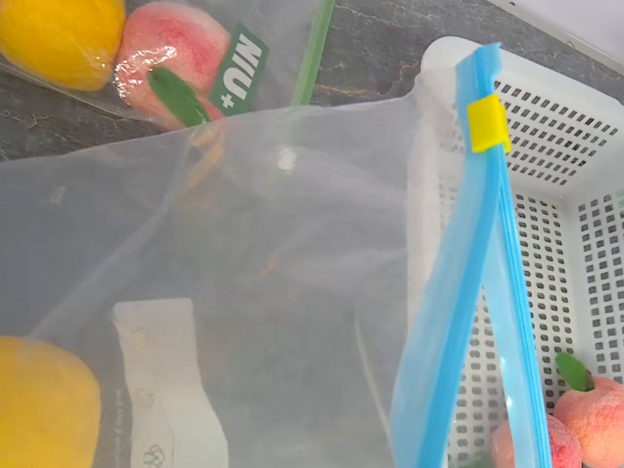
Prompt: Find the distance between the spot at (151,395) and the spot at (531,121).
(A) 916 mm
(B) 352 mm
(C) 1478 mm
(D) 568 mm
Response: B

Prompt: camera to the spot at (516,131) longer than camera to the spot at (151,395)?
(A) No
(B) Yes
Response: B

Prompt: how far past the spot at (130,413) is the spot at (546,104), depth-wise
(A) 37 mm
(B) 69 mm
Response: B

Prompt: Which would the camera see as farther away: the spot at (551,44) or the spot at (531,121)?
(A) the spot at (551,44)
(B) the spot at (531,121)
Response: A

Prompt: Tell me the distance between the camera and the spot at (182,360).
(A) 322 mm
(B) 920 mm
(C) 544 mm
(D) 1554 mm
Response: A

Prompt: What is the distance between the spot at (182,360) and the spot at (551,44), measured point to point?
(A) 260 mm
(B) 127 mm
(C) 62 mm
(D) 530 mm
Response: D

